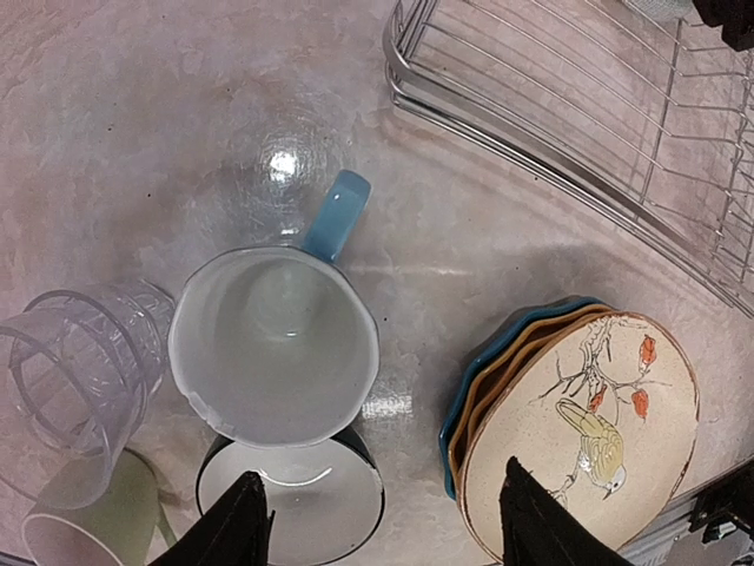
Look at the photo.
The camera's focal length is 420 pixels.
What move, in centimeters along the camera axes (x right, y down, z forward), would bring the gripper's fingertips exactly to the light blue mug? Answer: (-6.3, -0.8, 8.7)
